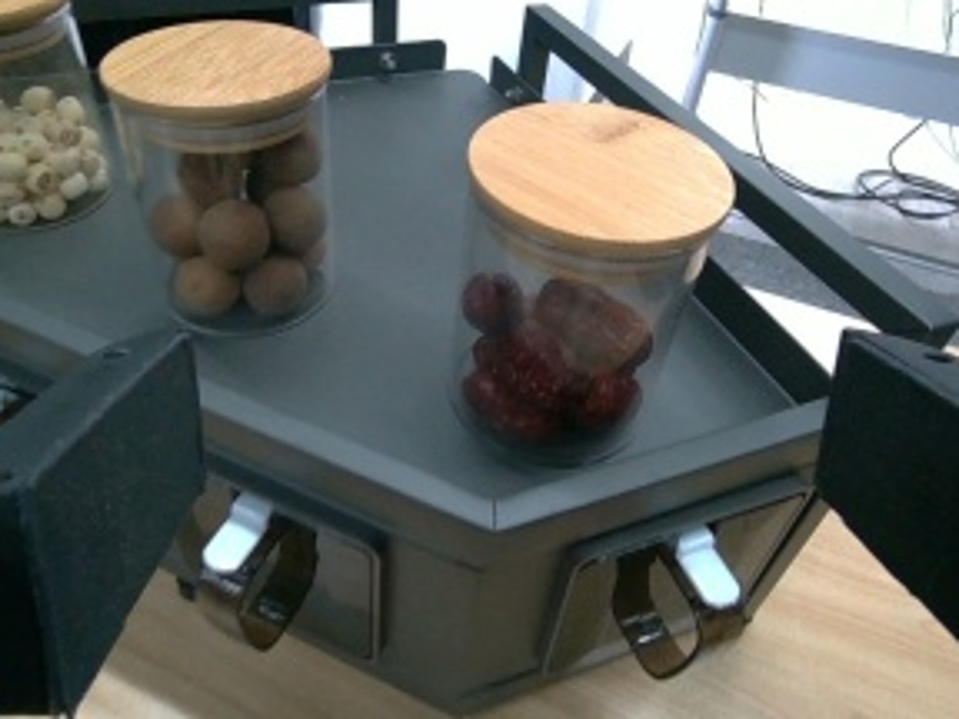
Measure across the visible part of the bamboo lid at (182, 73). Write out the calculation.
Actual size ~ 6.1 cm
Opposite edges: (101, 73), (327, 73)
Size in pixels = 327 - 101 = 226 px
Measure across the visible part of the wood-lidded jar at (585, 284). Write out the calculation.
Actual size ~ 5.4 cm
Opposite edges: (465, 276), (688, 292)
Size in pixels = sqrt((688 - 465)**2 + (292 - 276)**2) = 224 px
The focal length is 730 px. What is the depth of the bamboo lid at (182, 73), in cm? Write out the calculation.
Depth = focal length * actual size / size in pixels = 730 * 6.1 / 226 = 19.7 cm
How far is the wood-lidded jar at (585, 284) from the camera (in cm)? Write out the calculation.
Depth = focal length * actual size / size in pixels = 730 * 5.4 / 224 = 17.6 cm
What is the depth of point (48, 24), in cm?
24.0
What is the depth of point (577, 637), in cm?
23.4
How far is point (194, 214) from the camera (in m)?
0.21
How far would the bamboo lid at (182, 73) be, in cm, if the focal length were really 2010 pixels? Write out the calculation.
Depth = focal length * actual size / size in pixels = 2010 * 6.1 / 226 = 54.3 cm
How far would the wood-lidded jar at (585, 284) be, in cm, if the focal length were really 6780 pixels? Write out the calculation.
Depth = focal length * actual size / size in pixels = 6780 * 5.4 / 224 = 163.4 cm
